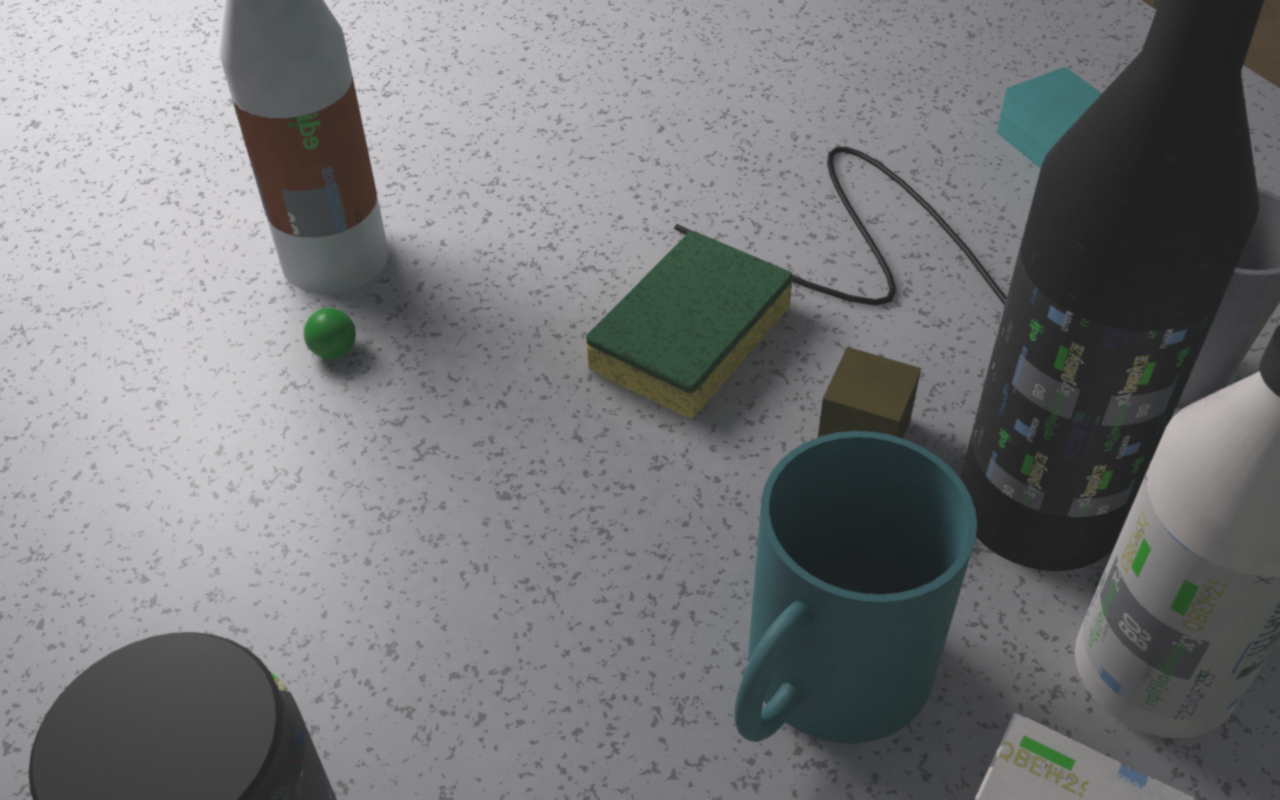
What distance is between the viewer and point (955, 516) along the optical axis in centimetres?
49.2

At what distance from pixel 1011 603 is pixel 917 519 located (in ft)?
0.27

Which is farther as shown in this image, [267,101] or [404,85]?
[404,85]

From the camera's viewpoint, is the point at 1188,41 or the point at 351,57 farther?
the point at 351,57

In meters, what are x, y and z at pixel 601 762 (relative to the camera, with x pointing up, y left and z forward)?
(-0.145, 0.015, 0.523)

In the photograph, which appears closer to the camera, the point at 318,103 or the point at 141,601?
the point at 141,601

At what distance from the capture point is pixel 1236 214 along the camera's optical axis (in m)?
0.44

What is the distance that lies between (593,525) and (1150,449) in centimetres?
24.3

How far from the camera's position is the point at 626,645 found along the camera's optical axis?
559 mm

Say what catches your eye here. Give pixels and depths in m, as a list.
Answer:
- mug [858,543]: 0.551 m
- ball [329,333]: 0.659 m

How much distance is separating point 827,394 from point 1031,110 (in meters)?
0.27

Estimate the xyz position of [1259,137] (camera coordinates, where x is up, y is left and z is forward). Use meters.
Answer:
(0.160, -0.377, 0.794)

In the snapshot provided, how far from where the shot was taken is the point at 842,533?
0.55 m

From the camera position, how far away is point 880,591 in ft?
1.87

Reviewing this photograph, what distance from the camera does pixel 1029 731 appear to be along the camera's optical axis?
0.34 metres

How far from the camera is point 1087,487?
537mm

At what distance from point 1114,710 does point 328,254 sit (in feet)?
1.45

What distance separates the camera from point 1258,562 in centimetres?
43.7
